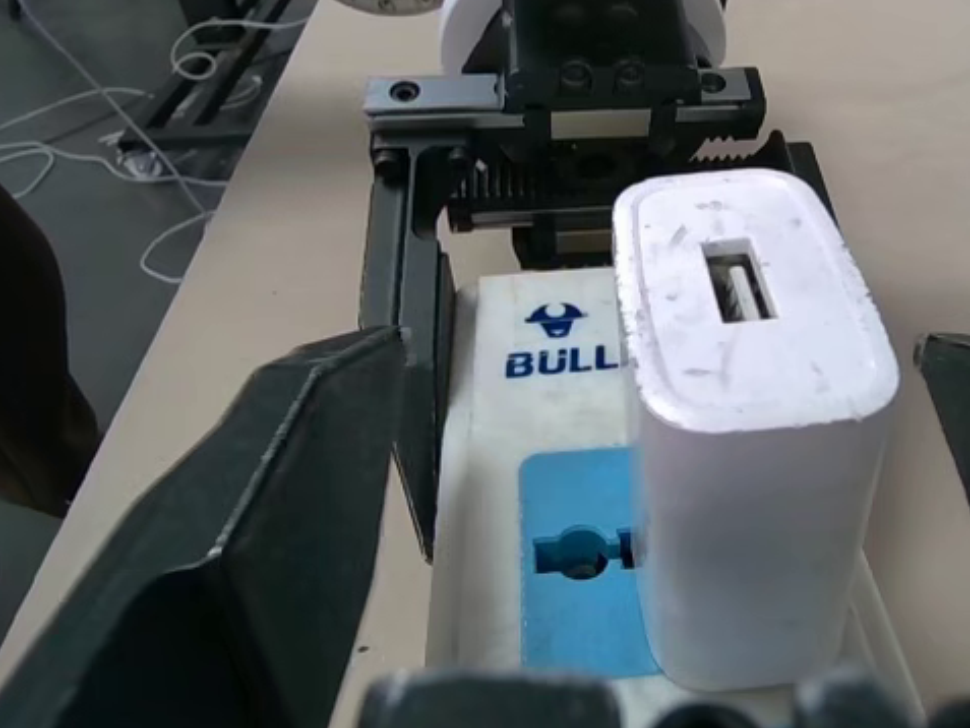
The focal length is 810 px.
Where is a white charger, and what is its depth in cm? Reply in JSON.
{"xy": [749, 417], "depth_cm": 7.1}
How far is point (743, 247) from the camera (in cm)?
9.0
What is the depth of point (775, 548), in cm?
8.1
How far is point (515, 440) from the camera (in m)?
0.12
